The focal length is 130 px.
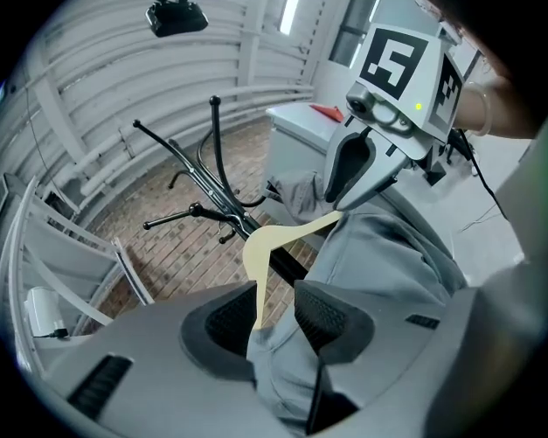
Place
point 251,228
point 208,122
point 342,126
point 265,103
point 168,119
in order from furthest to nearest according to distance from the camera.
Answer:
point 265,103 > point 208,122 > point 168,119 > point 251,228 > point 342,126

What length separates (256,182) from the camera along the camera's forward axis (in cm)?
102.6

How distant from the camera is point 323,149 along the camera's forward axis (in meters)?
0.355

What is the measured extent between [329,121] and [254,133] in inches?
50.02

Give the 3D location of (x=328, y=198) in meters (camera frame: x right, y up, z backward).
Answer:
(0.076, 0.030, -0.177)

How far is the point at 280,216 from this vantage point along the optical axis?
77.7 cm

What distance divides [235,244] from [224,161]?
76.4 centimetres

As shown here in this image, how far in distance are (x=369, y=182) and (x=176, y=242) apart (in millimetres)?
907

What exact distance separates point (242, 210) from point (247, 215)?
0.017 metres

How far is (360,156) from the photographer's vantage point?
149 mm

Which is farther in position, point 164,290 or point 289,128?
point 164,290

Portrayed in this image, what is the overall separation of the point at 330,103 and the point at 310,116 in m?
3.155

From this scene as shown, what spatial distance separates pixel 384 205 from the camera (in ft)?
1.118

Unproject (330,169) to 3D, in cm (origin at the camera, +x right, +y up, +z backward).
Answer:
(7.5, 6.6, -16.1)

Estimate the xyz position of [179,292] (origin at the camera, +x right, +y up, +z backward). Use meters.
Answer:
(-0.507, -0.397, -0.568)

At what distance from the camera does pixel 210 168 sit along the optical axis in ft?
3.308

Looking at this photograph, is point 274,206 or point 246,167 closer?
point 274,206

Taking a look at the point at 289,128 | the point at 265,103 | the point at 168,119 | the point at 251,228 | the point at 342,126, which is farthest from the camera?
the point at 265,103

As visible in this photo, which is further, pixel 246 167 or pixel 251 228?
pixel 246 167

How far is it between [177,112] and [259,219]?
113.6 cm

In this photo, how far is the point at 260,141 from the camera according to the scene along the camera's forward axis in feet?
4.353

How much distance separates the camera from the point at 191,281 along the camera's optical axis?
2.011ft

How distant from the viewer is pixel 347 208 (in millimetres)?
151
